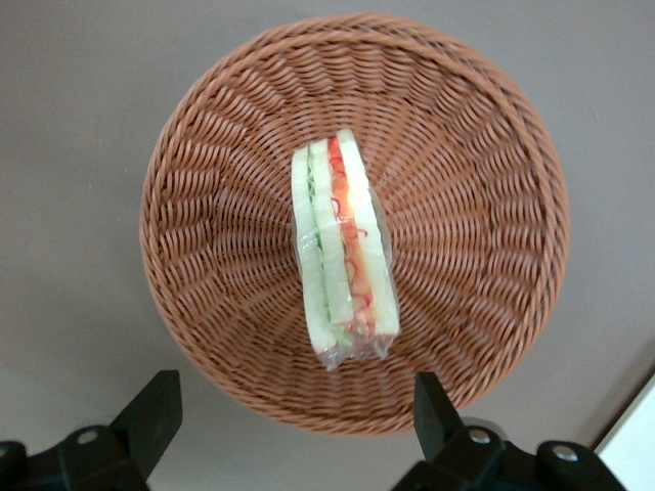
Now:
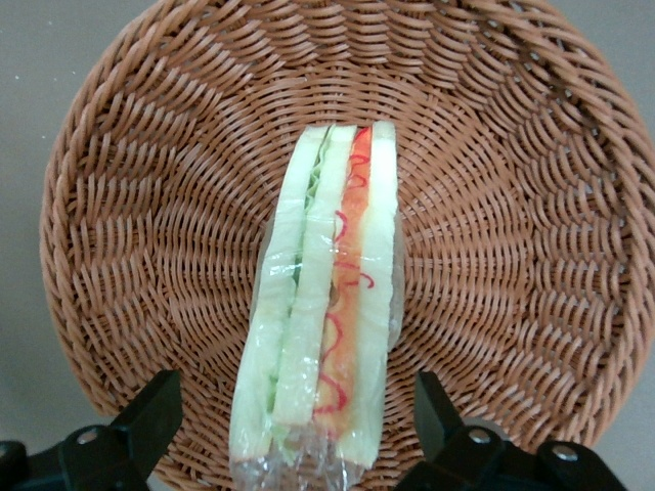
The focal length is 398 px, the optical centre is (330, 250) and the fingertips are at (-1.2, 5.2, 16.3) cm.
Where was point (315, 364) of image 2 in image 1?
[347, 288]
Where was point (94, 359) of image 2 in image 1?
[207, 352]
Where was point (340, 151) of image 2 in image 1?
[321, 159]
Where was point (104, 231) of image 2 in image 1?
[185, 266]
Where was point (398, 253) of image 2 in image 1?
[377, 209]
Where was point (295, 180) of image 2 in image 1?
[299, 188]
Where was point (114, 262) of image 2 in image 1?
[197, 285]
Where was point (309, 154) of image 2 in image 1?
[302, 169]
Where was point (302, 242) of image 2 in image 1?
[316, 224]
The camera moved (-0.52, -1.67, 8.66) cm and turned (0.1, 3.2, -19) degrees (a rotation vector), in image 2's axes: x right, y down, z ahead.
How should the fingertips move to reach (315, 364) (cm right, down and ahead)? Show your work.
Same point in image 1: (347, 288)
Lens distortion: small
With the camera's turn undone = (347, 288) rotated by (-0.1, -3.2, 19) degrees = (312, 289)
Disparity in y = 289 - 364 = -75 px
Pixels from centre = 289 - 250 = 39 px
Depth = (focal length * move down - pixels from centre * move ahead) / disparity = (398 * (-1.67) - 39 * 8.66) / (-75) = (-664.66 - 337.74) / (-75) = -1002.4 / (-75) = 13.4 cm
Right of the camera = (x - centre x) * depth / focal length = (315 - 330) * 13.4 / 398 = -0.5 cm
Down from the camera = (y - centre y) * depth / focal length = (364 - 250) * 13.4 / 398 = 3.8 cm
Offset = (right, down, depth) - fingertips = (-0.5, 3.8, 13.4) - (-1.2, 5.2, 16.3) = (0.7, -1.4, -2.9) cm
If I closed now, would that point be between the fingertips? no
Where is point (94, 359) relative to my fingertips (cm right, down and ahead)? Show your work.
Same point in image 1: (207, 352)
Lens distortion: small
With the camera's turn undone = (207, 352) rotated by (-0.1, -3.2, 19) degrees = (155, 305)
Disparity in x = 155 - 94 = 61 px
Pixels from centre = 155 - 330 = -175 px
Depth = (focal length * move right - pixels from centre * move ahead) / disparity = (398 * (-0.52) - (-175) * 8.66) / 61 = (-206.96 - (-1515.5)) / 61 = 1308.54 / 61 = 21.5 cm
Right of the camera = (x - centre x) * depth / focal length = (94 - 330) * 21.5 / 398 = -12.7 cm
Down from the camera = (y - centre y) * depth / focal length = (359 - 250) * 21.5 / 398 = 5.9 cm
Offset = (right, down, depth) - fingertips = (-12.7, 5.9, 21.5) - (-1.2, 5.2, 16.3) = (-11.5, 0.7, 5.2) cm
If I closed now, would that point be between the fingertips? no
